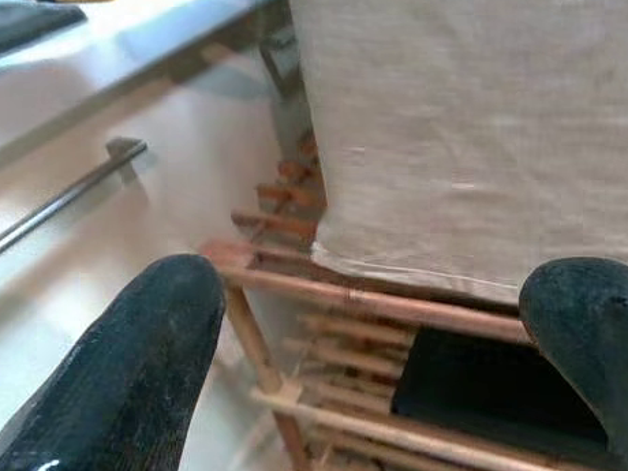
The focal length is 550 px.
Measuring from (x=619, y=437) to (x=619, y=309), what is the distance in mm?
21

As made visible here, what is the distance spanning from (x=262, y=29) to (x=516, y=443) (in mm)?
467

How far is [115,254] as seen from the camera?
477mm

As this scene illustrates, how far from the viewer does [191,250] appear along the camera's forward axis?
0.561 metres

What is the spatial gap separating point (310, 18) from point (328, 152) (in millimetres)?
83

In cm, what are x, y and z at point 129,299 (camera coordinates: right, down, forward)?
(-2.6, 0.9, 8.0)

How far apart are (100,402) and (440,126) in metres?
0.267

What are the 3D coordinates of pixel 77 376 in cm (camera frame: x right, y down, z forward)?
(-2.7, 1.6, 6.4)

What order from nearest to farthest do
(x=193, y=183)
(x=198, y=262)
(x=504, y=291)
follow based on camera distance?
1. (x=198, y=262)
2. (x=504, y=291)
3. (x=193, y=183)

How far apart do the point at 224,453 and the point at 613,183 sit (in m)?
0.588

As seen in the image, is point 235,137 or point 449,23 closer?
point 449,23

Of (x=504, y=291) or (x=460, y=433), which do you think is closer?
(x=504, y=291)

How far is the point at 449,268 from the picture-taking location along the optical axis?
1.160ft

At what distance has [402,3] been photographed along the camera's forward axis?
0.273m

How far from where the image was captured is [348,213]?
37.2cm

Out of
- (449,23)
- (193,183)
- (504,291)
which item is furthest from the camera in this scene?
(193,183)

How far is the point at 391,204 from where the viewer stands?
348 mm

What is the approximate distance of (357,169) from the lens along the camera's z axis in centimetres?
34.7

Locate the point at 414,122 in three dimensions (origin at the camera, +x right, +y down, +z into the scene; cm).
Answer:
(5.6, -6.3, 30.6)

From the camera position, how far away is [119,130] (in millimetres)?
456

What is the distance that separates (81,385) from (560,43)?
0.828 ft

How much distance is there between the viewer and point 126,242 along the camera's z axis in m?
0.484
